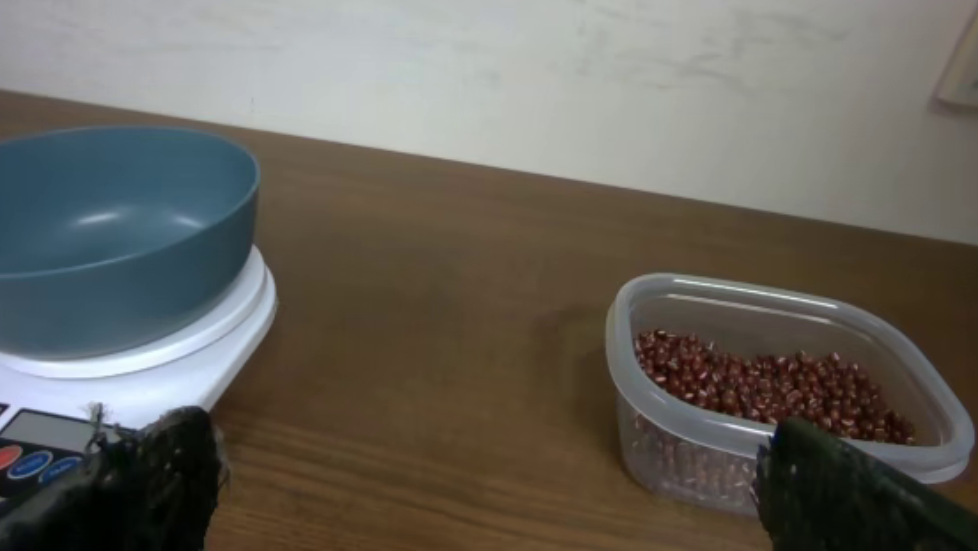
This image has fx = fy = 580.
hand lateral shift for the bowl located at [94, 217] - 0.25 meters left
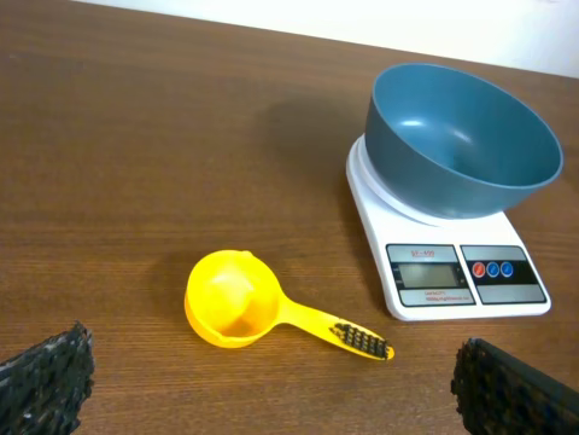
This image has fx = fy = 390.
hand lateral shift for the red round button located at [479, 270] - 0.17 meters right
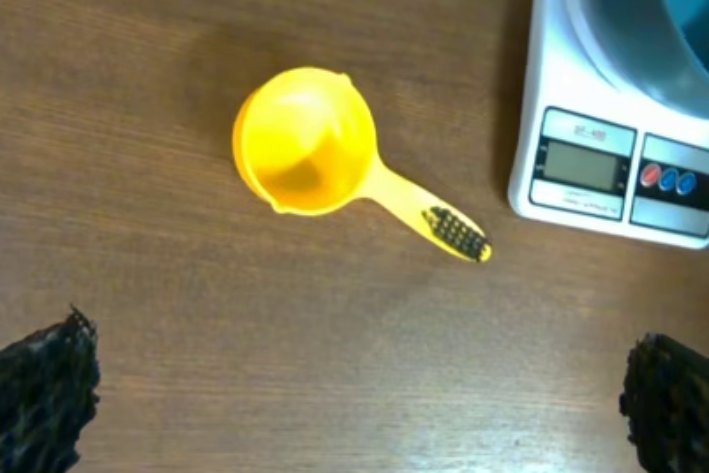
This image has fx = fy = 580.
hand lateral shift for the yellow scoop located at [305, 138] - 0.03 meters left
